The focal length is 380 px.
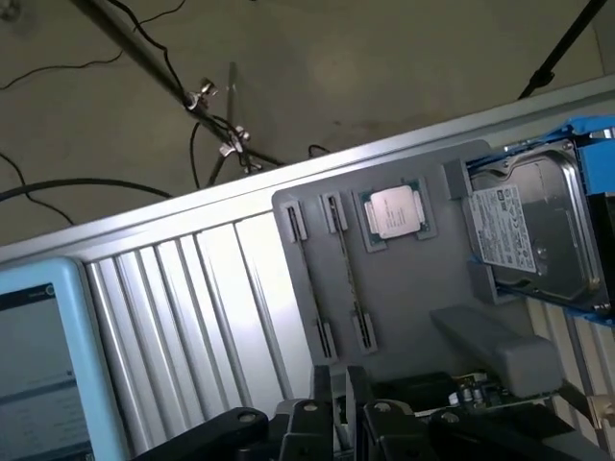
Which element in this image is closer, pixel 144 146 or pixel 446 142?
pixel 446 142

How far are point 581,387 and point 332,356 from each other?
24.8cm

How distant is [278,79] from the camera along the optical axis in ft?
3.962

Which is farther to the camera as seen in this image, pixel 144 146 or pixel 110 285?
pixel 144 146

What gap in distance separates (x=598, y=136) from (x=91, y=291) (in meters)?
0.405

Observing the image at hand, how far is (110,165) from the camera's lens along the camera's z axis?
119.5cm

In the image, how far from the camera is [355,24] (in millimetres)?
1210

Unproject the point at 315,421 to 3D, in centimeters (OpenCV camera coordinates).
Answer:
(0.2, 4.8, 9.7)

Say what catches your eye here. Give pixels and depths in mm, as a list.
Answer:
- ram (348,279): 347 mm
- processor chip (394,212): 334 mm
- grey holder tray (432,279): 349 mm
- similar thin strip (309,274): 346 mm
- tablet screen (38,365): 326 mm
- ribbed metal table (184,307): 359 mm

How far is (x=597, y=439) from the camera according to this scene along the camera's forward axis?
1.155ft

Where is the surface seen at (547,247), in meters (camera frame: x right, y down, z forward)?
(0.150, 0.008, 0.233)

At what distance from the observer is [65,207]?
1.202 meters

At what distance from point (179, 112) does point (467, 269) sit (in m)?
1.092

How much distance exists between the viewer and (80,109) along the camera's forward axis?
1.198m

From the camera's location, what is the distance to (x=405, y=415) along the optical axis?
102 millimetres

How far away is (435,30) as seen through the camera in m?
1.209

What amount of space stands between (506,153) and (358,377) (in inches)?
8.43

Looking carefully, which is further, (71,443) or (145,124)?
(145,124)
